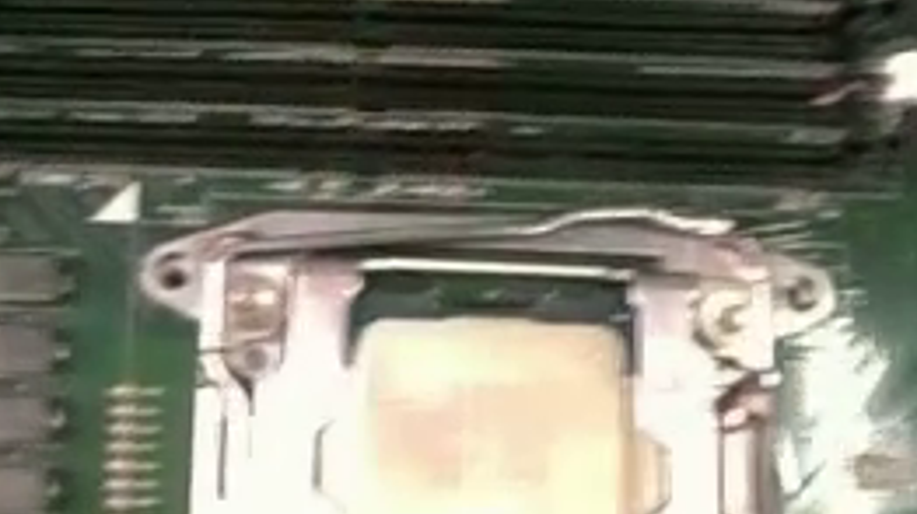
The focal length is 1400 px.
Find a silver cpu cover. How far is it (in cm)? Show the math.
Location: (439, 494)
Edges: (196, 453), (772, 491)
Apparent span = √((772 − 196)² + (491 − 453)²) = 577 px
Actual span ≈ 8.3 cm
Distance from the camera = focal length × actual span / apparent span = 1400 × 8.3 / 577 = 20.1 cm
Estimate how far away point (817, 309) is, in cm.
20.7
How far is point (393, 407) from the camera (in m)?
0.199
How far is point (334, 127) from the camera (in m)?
0.210
